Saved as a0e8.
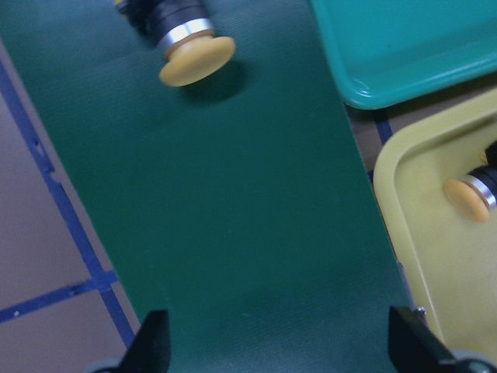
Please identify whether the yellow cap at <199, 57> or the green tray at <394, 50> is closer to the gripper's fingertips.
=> The yellow cap.
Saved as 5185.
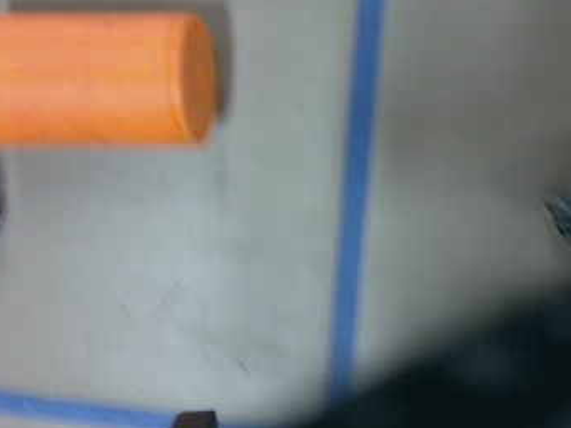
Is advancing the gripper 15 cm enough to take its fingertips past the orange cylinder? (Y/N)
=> Y.
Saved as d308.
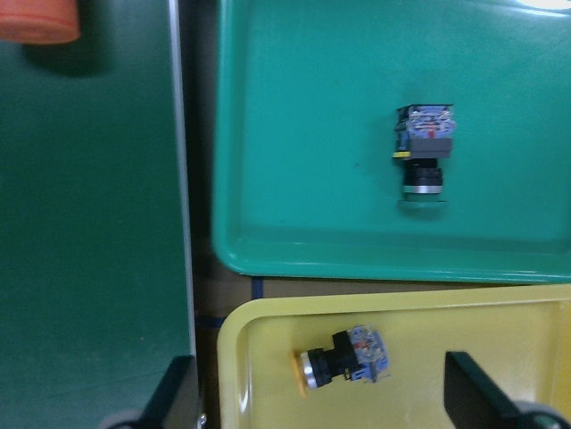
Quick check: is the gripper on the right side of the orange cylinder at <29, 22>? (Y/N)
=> Y.
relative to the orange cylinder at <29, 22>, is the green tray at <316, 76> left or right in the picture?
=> Right.
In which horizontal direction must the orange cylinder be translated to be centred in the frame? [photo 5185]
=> Right.
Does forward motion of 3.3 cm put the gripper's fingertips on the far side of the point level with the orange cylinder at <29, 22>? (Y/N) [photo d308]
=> N.
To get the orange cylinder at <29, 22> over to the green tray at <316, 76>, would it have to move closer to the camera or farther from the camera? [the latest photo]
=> Farther.
